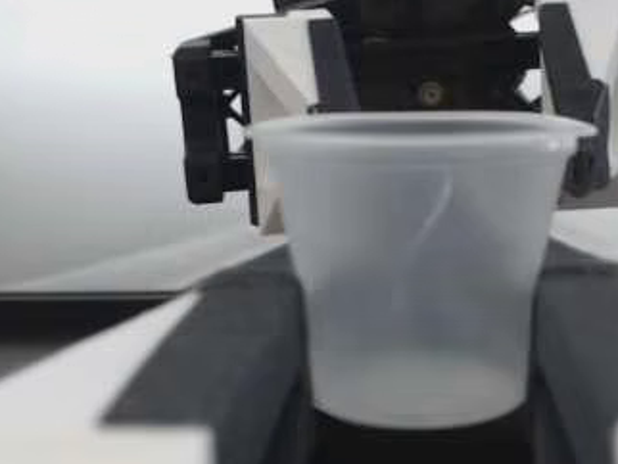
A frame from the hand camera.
Prompt: Tell me the distance from the camera to the point at (x=6, y=129).
Response: 0.932 meters

Prompt: What distance separates the point at (x=56, y=246) from the camera?
Response: 0.962 meters

Prompt: Along the viewing direction, how far away is the point at (x=77, y=275)?
Response: 0.968 meters

Prompt: Estimate the camera's range to the point at (x=100, y=108).
Response: 0.926 meters

Prompt: Please give distance of the point at (x=41, y=311) from the point at (x=6, y=129).
Response: 0.153 meters

Prompt: How far back from the lens is the point at (x=175, y=278)?
Response: 0.966 meters

Prompt: What distance is the point at (x=0, y=167) from the camera at?
Response: 0.942 meters

Prompt: What's the spatial distance between the point at (x=56, y=246) and the point at (x=77, y=275)?
Response: 0.028 meters

